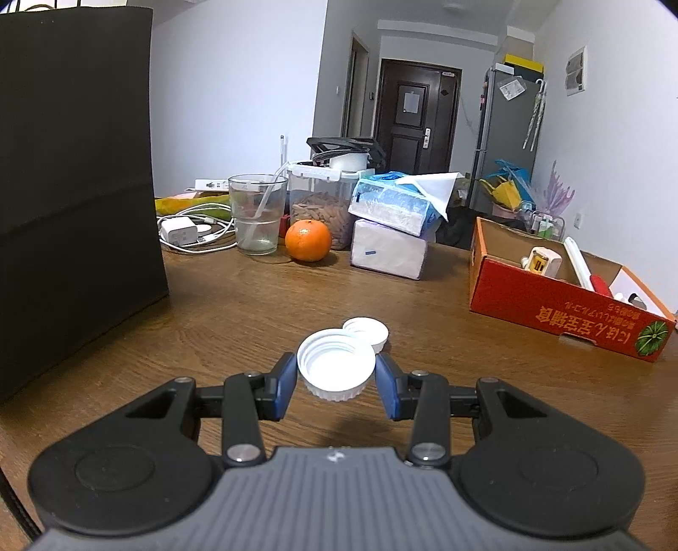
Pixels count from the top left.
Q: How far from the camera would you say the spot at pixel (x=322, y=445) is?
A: 19.0 centimetres.
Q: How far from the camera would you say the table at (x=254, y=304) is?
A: 33.3 centimetres.
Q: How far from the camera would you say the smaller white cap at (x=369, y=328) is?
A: 28.8 centimetres.
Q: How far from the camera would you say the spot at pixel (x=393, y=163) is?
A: 442.9 centimetres.
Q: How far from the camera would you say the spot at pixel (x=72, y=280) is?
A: 20.5 centimetres.
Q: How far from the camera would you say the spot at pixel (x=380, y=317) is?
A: 33.6 centimetres.
